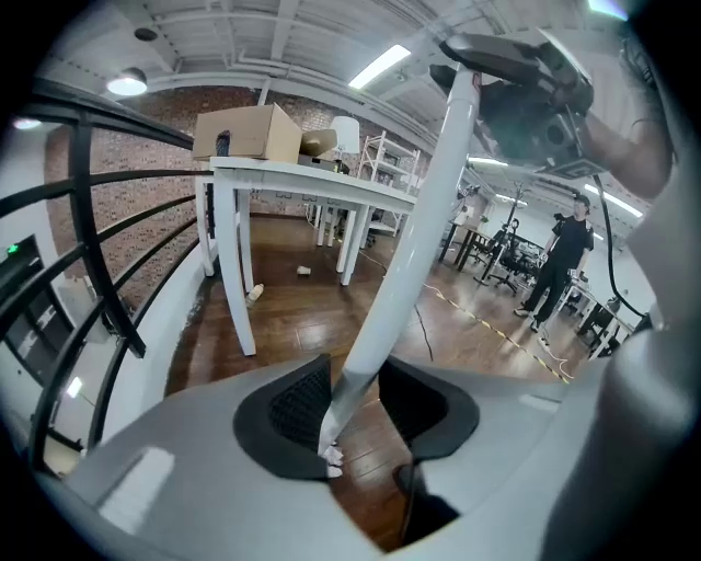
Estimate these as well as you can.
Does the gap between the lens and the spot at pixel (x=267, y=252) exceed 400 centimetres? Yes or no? No
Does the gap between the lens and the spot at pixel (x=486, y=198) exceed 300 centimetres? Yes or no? Yes
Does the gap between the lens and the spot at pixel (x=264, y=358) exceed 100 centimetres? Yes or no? No
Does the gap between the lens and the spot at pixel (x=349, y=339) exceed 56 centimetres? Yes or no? Yes
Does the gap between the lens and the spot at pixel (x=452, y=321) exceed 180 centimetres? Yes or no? No
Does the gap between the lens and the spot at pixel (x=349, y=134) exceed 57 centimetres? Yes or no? Yes
